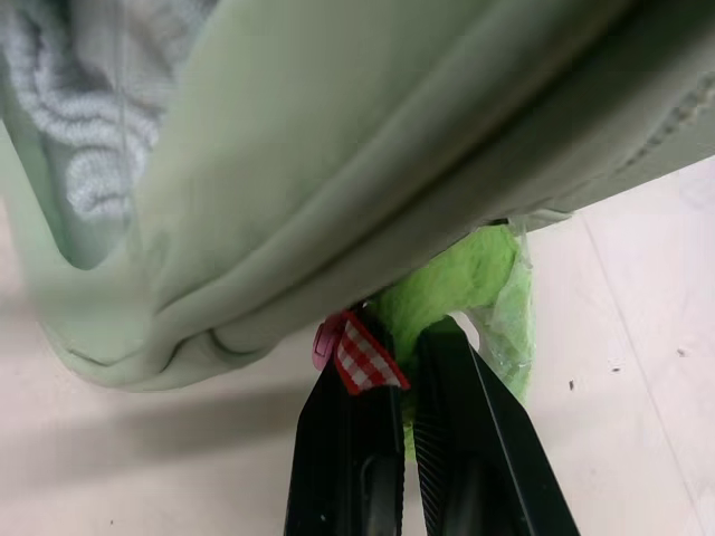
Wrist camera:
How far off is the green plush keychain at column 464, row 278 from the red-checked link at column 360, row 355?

approximately 2.5 cm

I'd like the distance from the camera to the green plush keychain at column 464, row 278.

approximately 8.0 cm

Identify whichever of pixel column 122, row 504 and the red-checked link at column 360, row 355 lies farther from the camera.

pixel column 122, row 504

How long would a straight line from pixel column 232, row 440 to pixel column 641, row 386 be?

approximately 19.7 cm

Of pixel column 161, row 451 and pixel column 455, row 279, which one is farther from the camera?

pixel column 161, row 451

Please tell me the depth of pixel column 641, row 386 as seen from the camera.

approximately 21.2 cm

